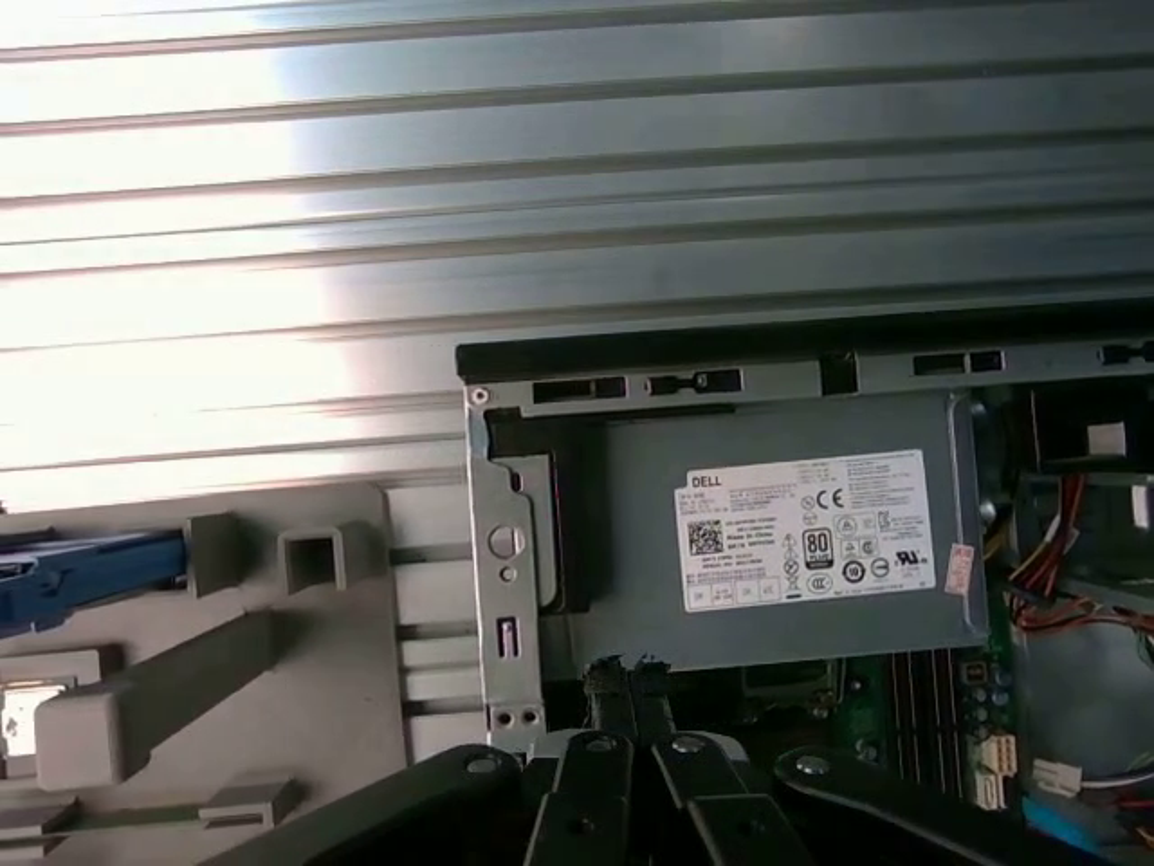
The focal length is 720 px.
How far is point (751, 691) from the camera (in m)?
0.348
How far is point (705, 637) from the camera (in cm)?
21.5
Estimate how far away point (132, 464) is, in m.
0.371
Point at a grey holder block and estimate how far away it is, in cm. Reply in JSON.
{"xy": [258, 798], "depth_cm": 34.7}
